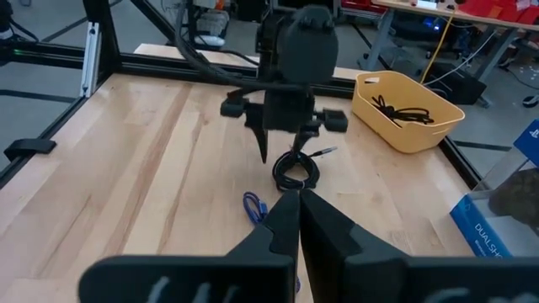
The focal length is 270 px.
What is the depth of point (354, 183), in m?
0.44
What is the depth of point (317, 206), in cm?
8.6
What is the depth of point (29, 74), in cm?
204.4
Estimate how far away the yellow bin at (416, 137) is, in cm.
53.2
